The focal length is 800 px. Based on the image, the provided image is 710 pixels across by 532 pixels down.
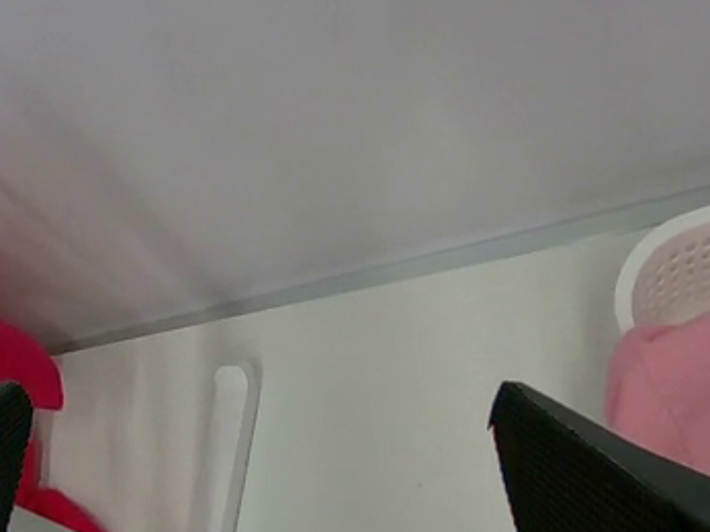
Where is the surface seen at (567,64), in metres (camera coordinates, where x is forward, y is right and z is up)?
(0.533, 0.135, 0.128)

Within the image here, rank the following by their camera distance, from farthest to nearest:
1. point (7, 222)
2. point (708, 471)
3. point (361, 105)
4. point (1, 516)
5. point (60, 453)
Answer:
point (60, 453)
point (7, 222)
point (361, 105)
point (708, 471)
point (1, 516)

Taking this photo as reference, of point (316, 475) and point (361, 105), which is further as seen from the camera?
point (316, 475)

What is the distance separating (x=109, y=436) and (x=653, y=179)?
1.592ft

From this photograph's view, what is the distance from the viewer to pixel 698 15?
1.685 ft

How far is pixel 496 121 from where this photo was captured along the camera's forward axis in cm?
56.9

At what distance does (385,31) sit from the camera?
19.43 inches

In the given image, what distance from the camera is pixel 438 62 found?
51.9 cm

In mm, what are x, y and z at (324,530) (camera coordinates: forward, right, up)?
(571, -23, -191)

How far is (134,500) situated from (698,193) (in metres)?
0.51

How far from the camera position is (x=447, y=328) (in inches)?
25.07

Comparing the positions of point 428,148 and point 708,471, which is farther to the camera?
point 428,148

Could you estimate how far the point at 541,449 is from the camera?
128mm

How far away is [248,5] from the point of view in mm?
465

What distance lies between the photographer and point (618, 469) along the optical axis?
0.10m

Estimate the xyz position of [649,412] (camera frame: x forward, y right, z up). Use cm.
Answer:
(44.1, 15.6, -7.8)

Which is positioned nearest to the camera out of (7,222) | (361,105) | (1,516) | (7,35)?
(1,516)

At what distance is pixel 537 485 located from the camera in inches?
5.08

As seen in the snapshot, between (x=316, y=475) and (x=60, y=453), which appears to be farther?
(x=60, y=453)

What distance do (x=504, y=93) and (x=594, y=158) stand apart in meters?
0.11

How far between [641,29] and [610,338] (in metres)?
0.21

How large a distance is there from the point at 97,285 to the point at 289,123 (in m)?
0.24

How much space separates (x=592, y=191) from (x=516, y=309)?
0.11m
